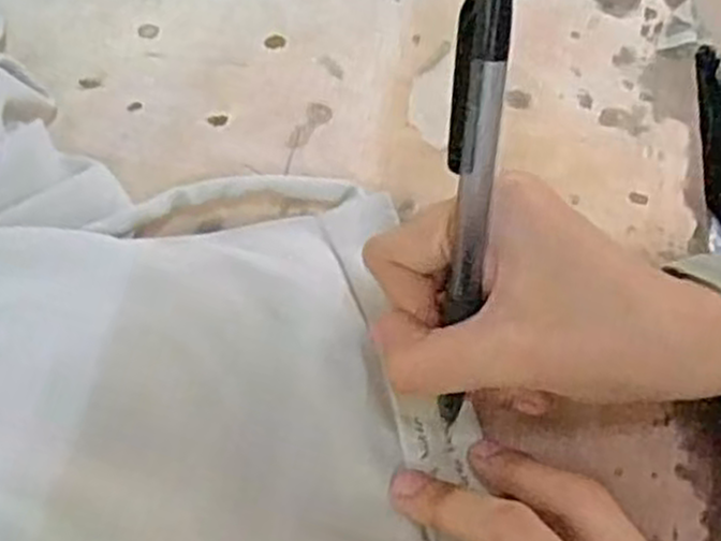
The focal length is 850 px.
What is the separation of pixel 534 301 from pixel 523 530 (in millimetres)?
65

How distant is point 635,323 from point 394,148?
140 mm

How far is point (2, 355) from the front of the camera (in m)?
0.23

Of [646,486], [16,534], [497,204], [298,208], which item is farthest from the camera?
[298,208]

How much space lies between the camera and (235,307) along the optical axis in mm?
272

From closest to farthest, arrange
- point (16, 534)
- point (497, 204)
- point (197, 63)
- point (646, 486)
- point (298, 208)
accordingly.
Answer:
point (16, 534), point (497, 204), point (646, 486), point (298, 208), point (197, 63)

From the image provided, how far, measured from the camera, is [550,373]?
0.25 meters

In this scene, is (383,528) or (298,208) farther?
(298,208)

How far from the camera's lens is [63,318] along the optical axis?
0.812 feet

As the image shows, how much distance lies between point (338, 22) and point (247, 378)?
0.658 ft

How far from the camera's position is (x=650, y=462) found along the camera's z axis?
28.0 centimetres

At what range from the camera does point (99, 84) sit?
1.188 ft

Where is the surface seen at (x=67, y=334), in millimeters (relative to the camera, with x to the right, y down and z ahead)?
(-84, 18, 246)

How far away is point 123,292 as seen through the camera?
259 mm

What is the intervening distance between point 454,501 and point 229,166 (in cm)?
16.6

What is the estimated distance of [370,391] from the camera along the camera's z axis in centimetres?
27.7

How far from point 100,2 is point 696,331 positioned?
296 millimetres

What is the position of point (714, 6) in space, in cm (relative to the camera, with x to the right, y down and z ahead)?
(74.7, -55.6, 179.7)

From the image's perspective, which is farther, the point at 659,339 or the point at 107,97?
the point at 107,97

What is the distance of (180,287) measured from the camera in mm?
267

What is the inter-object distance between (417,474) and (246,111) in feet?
0.57

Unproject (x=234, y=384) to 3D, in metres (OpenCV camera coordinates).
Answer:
(-0.039, 0.035, 0.262)
